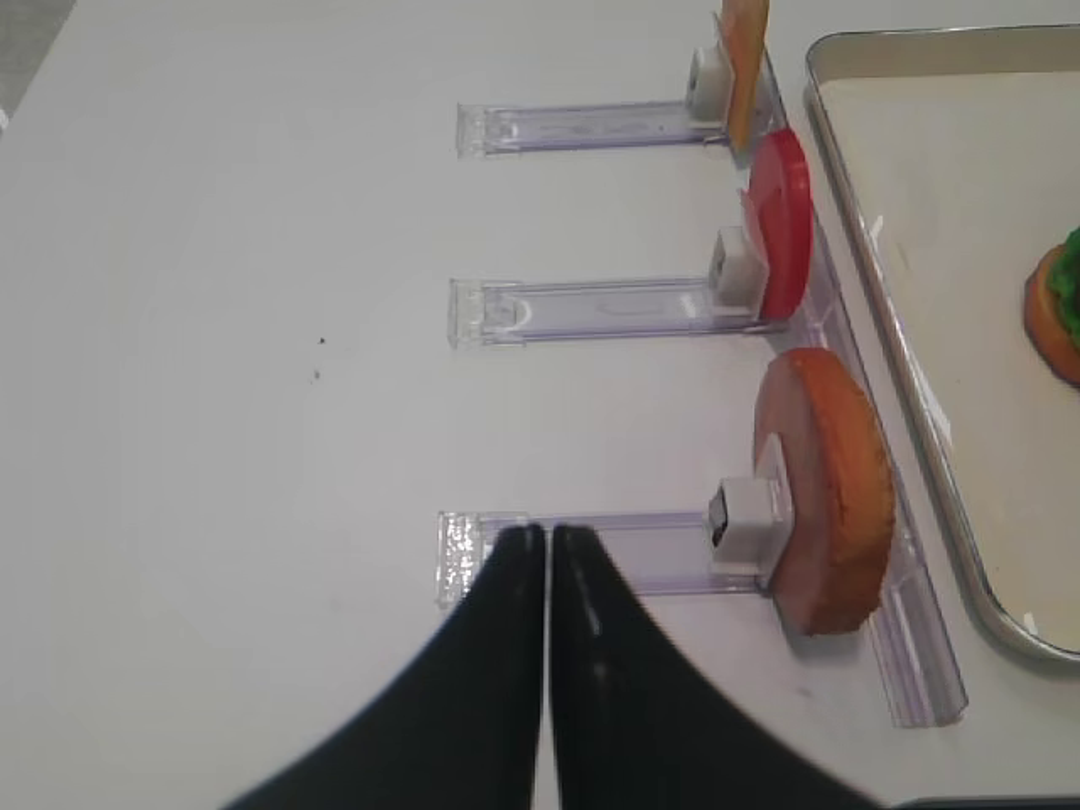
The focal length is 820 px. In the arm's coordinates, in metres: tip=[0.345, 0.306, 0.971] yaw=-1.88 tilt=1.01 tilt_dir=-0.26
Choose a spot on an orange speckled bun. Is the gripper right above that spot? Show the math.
Orange speckled bun: pixel (827, 490)
Where the gripper would land: (586, 798)
Error right in the picture ≈ 0.079 m
Error up in the picture ≈ 0.069 m
Picture right, in the arm's axes = (cos(yaw), sin(yaw)) = (cos(-1.88), sin(-1.88)) = (-0.304, -0.953)
Picture up, in the arm's axes = (-sin(yaw), cos(yaw)) = (0.953, -0.304)
Move = error right · picture right + error up · picture up = 0.079 · (-0.304, -0.953) + 0.069 · (0.953, -0.304) = (0.042, -0.096) m
Target = tip + move = (0.345, 0.306) + (0.042, -0.096) = (0.387, 0.210) m
Distance to move = √(0.042² + (-0.096)²) = 0.105 m
Lined up (within 0.02 m)? 0.105 ≥ 0.02, so no
